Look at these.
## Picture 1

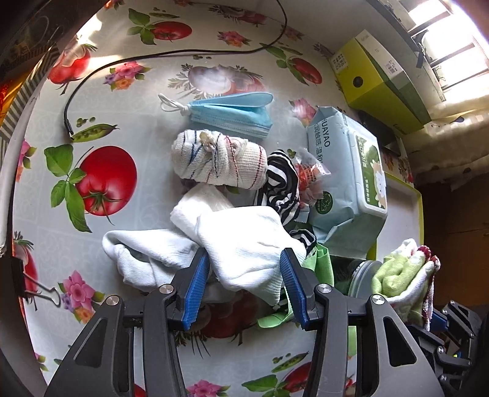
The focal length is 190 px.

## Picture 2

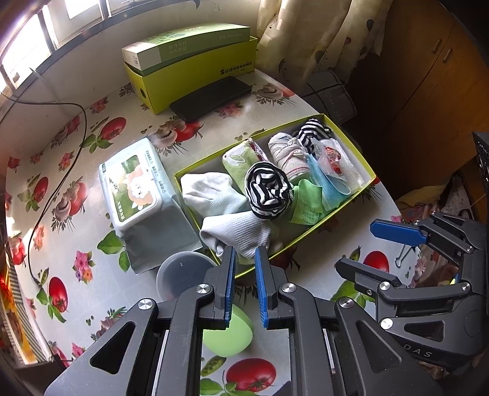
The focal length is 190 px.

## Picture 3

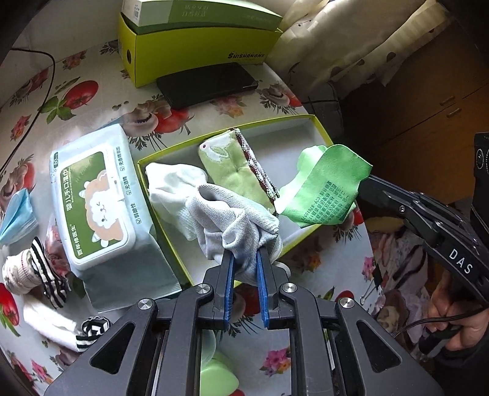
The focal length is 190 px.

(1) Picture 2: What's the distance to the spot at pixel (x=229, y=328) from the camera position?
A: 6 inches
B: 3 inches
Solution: A
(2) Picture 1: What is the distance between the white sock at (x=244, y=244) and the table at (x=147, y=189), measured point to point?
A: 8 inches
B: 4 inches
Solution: B
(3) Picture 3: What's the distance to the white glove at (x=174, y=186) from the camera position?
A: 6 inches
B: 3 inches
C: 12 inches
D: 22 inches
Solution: A
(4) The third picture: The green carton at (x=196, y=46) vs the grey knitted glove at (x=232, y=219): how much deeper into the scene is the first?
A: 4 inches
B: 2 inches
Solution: A
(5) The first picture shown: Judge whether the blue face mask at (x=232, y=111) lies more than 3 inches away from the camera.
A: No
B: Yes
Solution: B
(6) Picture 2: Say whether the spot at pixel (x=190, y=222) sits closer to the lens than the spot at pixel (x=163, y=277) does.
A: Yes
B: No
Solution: B
